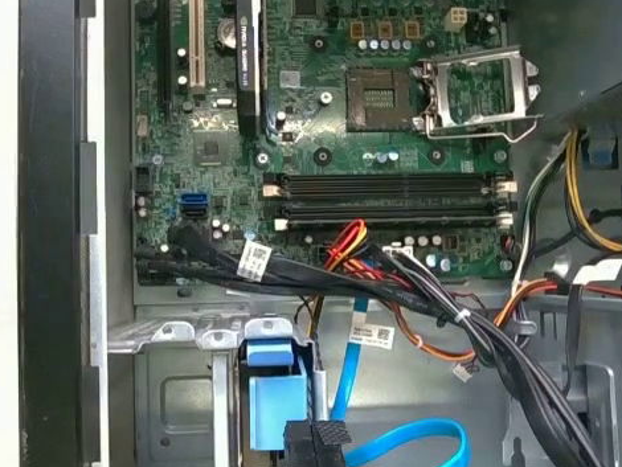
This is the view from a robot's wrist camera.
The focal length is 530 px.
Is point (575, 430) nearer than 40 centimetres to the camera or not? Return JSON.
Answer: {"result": true}
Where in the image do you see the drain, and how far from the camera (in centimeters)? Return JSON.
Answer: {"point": null, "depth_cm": null}
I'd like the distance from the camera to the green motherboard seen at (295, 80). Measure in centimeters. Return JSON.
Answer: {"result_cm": 34.5}
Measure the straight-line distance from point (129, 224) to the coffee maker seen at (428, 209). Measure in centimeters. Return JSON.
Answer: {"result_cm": null}
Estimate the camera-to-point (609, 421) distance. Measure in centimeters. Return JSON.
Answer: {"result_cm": 26.6}
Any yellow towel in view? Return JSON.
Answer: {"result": false}
